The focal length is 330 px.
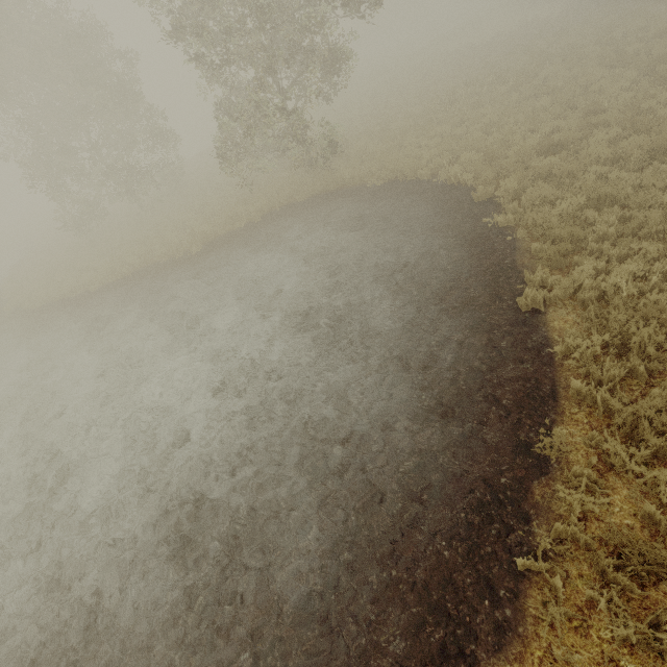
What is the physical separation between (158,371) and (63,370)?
478cm

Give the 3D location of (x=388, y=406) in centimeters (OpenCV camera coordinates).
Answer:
(97, 130, 590)

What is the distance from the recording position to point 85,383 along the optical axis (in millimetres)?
10234

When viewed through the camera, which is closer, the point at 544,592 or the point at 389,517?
the point at 544,592

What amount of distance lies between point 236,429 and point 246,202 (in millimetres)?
13447

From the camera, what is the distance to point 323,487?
5.26m

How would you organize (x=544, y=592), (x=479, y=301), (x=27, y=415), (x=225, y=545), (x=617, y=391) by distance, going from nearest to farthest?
1. (x=544, y=592)
2. (x=617, y=391)
3. (x=225, y=545)
4. (x=479, y=301)
5. (x=27, y=415)

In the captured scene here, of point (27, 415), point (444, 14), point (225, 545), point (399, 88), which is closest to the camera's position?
point (225, 545)

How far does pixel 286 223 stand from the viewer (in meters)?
14.0

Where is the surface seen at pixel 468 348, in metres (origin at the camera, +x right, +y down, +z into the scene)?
(2.50, 0.28, 6.18)

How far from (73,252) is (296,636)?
25541 mm

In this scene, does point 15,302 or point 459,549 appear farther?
point 15,302

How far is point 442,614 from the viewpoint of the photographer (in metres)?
3.69

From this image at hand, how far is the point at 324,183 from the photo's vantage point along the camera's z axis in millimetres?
14914

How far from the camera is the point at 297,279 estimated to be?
10289 mm

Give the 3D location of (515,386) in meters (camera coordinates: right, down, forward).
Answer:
(2.90, 0.84, 5.32)

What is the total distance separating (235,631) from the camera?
4.28 metres

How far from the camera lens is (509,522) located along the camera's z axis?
13.4ft

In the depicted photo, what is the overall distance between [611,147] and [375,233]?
6.61m

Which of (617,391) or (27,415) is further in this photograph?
(27,415)

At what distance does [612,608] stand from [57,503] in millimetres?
9349

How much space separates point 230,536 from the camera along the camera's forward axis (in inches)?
205

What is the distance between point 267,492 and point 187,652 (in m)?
2.08
